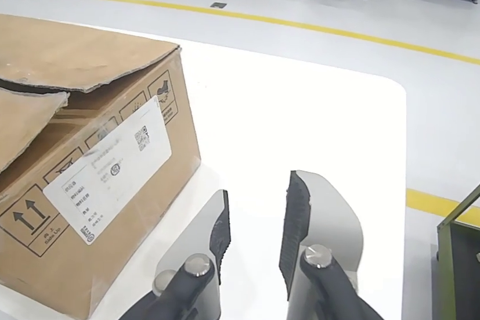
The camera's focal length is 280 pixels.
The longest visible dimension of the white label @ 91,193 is 13 cm.
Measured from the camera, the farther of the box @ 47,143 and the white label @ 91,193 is the white label.
